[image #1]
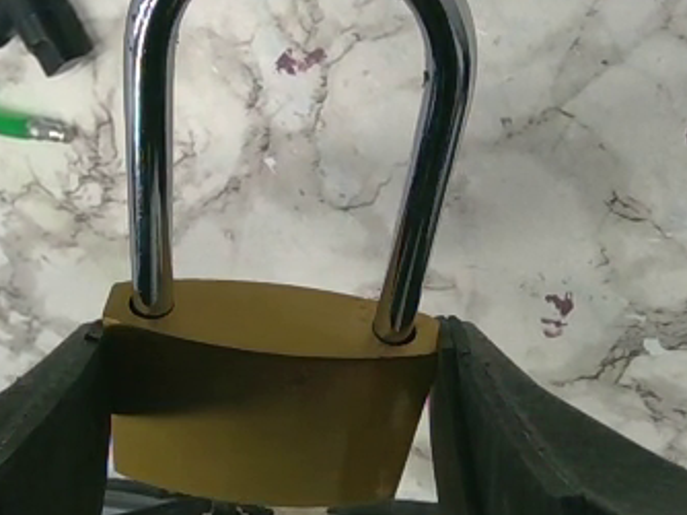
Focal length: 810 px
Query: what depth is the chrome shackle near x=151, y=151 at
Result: Approximately 11.5 cm.
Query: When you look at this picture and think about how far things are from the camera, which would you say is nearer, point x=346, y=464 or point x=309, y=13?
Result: Point x=346, y=464, it seems.
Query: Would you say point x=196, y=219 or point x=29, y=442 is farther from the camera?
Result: point x=196, y=219
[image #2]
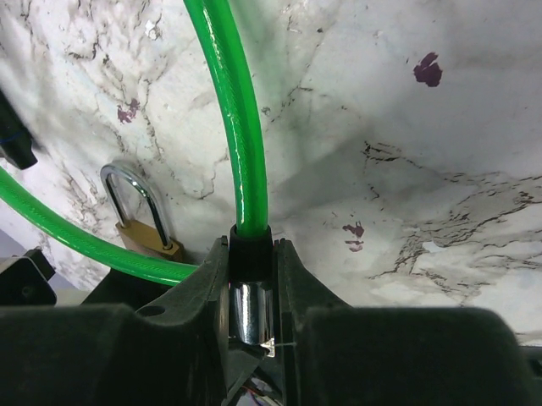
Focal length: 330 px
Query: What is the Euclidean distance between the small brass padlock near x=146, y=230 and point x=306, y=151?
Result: Best guess: 16.9 cm.
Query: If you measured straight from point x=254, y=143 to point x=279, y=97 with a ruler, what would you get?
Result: I'd say 2.2 cm.
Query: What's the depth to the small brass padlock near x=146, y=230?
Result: Roughly 25.7 cm from the viewpoint.
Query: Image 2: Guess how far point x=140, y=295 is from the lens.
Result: I'd estimate 23.3 cm.
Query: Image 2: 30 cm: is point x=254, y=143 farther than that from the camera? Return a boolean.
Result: False
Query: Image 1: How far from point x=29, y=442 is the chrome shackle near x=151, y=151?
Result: Approximately 4.4 cm.
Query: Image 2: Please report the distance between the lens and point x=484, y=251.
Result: 13.1 cm, roughly.
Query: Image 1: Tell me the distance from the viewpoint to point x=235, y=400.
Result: I'd say 13.5 cm.
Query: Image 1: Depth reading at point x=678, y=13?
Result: Somewhere near 22.1 cm.
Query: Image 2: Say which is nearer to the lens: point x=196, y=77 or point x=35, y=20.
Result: That's point x=196, y=77.
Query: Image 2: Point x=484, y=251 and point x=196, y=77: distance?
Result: It's about 13.6 cm.
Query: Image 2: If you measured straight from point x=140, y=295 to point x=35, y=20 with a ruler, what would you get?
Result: Roughly 17.1 cm.
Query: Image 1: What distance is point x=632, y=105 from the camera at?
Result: It's about 24.0 cm away.
